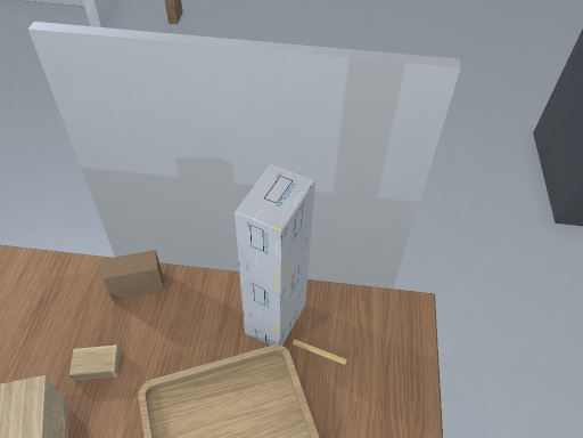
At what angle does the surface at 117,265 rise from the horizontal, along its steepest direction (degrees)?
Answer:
0
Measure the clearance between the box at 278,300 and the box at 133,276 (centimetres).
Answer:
12.1
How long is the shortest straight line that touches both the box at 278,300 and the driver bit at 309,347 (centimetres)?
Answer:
1.0
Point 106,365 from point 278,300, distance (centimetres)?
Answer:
21.5
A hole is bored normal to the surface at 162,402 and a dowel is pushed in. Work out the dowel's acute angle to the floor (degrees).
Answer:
90
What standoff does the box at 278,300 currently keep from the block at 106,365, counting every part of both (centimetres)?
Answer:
14.7
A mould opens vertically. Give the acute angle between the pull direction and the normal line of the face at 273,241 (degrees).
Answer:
90
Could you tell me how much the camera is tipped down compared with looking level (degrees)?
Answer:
50
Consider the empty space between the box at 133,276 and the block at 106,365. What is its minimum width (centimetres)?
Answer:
7.0
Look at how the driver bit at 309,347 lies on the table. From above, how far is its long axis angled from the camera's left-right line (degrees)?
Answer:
23
